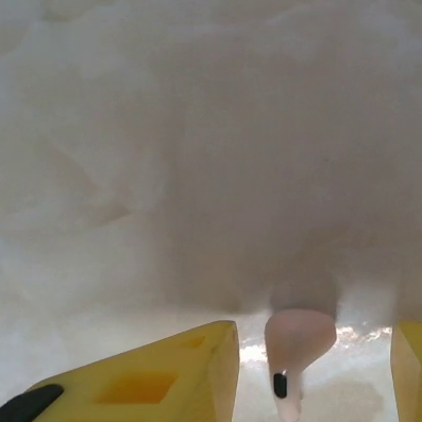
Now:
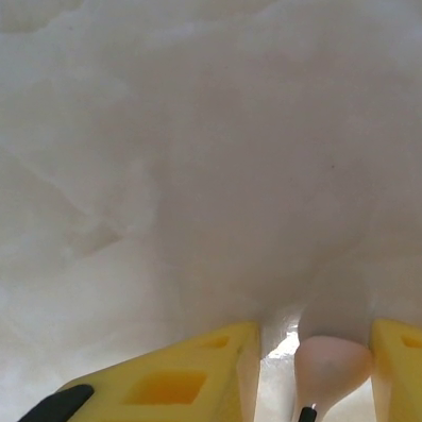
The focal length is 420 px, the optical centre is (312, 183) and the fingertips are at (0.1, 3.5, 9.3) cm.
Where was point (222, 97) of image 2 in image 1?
[232, 91]
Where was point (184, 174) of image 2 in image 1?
[192, 159]
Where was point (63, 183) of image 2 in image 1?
[83, 159]
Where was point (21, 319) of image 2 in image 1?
[32, 282]
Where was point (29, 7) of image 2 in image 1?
out of view
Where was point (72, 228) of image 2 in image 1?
[87, 200]
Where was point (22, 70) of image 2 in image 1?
[56, 55]
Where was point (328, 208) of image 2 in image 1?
[320, 198]
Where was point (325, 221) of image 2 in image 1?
[316, 209]
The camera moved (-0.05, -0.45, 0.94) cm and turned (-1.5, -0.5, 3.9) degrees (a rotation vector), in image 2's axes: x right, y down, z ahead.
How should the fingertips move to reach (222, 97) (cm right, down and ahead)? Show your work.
In image 1: (232, 91)
Lens distortion: small
Without the rotation = (232, 91) rotated by (1.5, 0.5, -3.9) degrees = (229, 85)
Disparity in y = 85 - 97 = -12 px
Pixels from centre = 85 - 183 = -98 px
Depth = (focal length * move down - pixels from centre * move ahead) / disparity = (420 * (-0.45) - (-98) * 0.94) / (-12) = (-189 - (-92.12)) / (-12) = -96.88 / (-12) = 8.1 cm
Right of the camera = (x - centre x) * depth / focal length = (222 - 312) * 8.1 / 420 = -1.7 cm
Down from the camera = (y - centre y) * depth / focal length = (97 - 183) * 8.1 / 420 = -1.7 cm
From the fingertips = (right, down, depth) - fingertips = (-1.7, -1.7, 8.1) - (0.1, 3.5, 9.3) = (-1.8, -5.2, -1.2) cm
Between the fingers? no
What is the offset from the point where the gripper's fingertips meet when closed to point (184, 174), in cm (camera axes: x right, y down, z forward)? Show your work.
In image 1: (192, 159)
Lens distortion: small
Without the rotation = (192, 159) rotated by (1.5, 0.5, -3.9) degrees = (194, 156)
Disparity in y = 156 - 174 = -18 px
Pixels from centre = 156 - 183 = -27 px
Depth = (focal length * move down - pixels from centre * move ahead) / disparity = (420 * (-0.45) - (-27) * 0.94) / (-18) = (-189 - (-25.38)) / (-18) = -163.62 / (-18) = 9.1 cm
Right of the camera = (x - centre x) * depth / focal length = (184 - 312) * 9.1 / 420 = -2.8 cm
Down from the camera = (y - centre y) * depth / focal length = (174 - 183) * 9.1 / 420 = -0.2 cm
From the fingertips = (right, down, depth) - fingertips = (-2.8, -0.2, 9.1) - (0.1, 3.5, 9.3) = (-2.9, -3.7, -0.2) cm
Between the fingers? no
